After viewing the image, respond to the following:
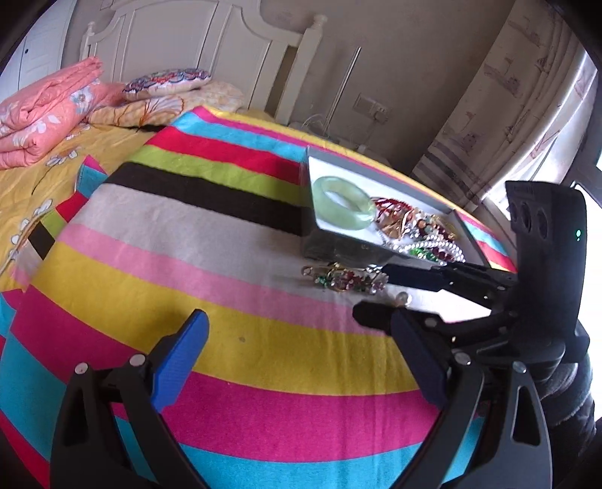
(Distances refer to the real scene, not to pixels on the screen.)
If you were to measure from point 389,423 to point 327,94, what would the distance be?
1139 millimetres

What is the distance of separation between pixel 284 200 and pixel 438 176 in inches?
31.90

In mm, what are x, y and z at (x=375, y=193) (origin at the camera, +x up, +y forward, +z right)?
(80, 319, 109)

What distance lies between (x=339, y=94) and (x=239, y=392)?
3.460 ft

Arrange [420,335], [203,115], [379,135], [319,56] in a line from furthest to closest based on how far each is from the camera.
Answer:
[379,135], [319,56], [203,115], [420,335]

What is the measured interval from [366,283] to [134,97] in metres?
0.96

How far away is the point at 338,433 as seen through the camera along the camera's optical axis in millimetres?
102

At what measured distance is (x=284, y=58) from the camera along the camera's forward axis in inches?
30.20

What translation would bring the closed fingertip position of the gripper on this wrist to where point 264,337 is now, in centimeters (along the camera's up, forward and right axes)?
(-1.9, 0.2, -2.1)

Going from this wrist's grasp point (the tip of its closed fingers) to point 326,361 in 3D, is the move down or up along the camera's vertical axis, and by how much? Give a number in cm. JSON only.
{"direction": "down", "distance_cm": 3.7}

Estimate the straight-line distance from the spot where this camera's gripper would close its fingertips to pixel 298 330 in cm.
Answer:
2.3

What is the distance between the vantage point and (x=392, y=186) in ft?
1.07

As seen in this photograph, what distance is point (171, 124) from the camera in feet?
0.91

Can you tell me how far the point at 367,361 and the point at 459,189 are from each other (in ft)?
2.90

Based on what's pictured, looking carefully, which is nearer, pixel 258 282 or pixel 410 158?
pixel 258 282

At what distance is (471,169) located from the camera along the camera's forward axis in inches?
27.02

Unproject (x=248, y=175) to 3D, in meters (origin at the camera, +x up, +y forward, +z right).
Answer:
(0.082, 0.249, -0.059)

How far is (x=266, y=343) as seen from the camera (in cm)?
13.1

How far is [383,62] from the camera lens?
0.75m

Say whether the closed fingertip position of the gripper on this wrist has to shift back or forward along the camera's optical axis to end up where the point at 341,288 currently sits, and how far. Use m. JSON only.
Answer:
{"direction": "forward", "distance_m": 0.045}

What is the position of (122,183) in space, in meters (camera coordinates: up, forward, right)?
(0.065, 0.175, -0.177)

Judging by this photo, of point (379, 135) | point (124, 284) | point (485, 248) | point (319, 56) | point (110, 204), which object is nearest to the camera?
point (124, 284)

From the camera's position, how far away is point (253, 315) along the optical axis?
14.1 centimetres

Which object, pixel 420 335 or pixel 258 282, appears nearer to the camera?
pixel 420 335

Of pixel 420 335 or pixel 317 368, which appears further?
pixel 317 368

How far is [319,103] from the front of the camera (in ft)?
3.04

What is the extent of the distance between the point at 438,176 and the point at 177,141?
891 millimetres
